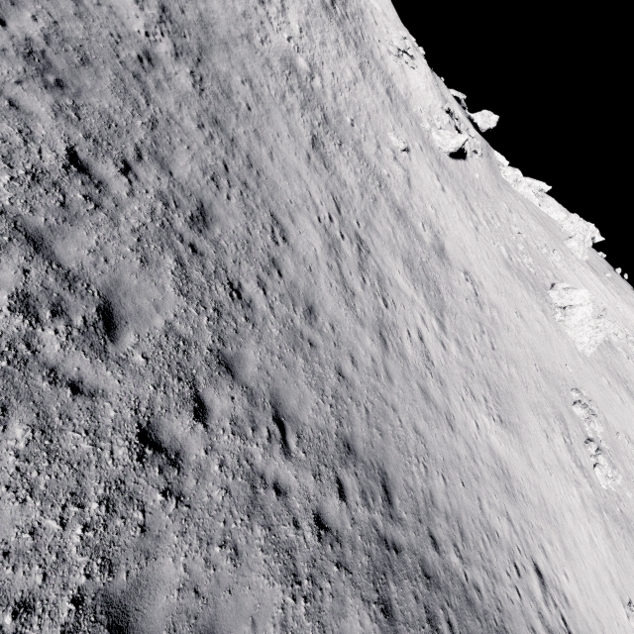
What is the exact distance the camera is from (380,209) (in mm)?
19031

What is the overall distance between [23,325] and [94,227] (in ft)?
7.88

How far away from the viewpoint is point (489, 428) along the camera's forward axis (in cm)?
1565

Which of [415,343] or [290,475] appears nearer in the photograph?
[290,475]

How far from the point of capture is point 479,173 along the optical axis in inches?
1462

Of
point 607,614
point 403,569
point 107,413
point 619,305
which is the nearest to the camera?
point 107,413

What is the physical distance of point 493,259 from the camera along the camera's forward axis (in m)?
27.2

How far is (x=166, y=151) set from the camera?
8.70 metres

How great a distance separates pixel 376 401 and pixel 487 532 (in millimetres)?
6842

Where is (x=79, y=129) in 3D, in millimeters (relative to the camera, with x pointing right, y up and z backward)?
(-5230, 4138, -6988)

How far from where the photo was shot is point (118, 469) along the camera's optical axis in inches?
188

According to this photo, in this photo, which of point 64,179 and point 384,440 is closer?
point 64,179

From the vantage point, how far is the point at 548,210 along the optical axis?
50.8 m

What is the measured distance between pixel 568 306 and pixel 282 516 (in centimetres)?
3260

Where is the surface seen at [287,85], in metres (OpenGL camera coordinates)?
(-1.57, 12.46, -17.08)

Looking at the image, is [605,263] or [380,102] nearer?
[380,102]

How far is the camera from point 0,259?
489 centimetres

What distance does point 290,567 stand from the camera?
5980 mm

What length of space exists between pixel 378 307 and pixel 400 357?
2322 mm

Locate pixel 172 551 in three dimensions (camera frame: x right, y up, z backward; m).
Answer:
(-2.17, -3.53, -4.78)

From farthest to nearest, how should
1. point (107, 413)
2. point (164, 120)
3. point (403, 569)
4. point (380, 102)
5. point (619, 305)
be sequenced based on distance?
point (619, 305)
point (380, 102)
point (164, 120)
point (403, 569)
point (107, 413)

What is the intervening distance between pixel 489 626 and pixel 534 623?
3425 mm

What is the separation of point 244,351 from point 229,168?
654 centimetres
